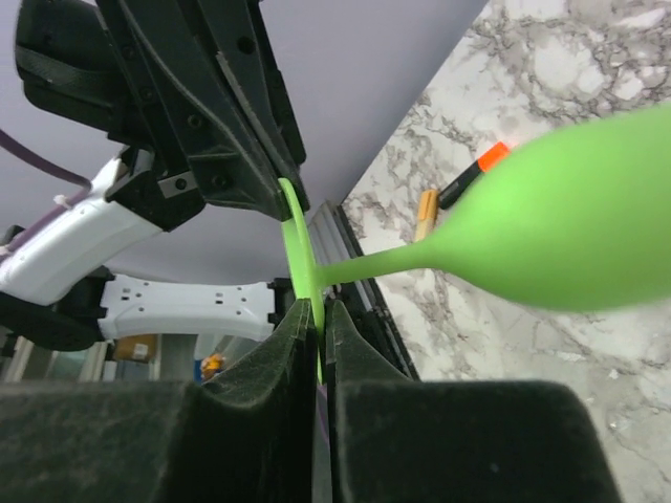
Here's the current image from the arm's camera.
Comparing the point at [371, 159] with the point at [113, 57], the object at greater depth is the point at [371, 159].
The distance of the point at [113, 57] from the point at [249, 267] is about 64.2 centimeters.
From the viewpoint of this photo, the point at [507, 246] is 14.3 centimeters away.
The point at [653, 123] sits 14.6 centimeters from the camera.
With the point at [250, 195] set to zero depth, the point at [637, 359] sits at 13.2 centimeters.
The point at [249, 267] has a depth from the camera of 86.2 centimeters.
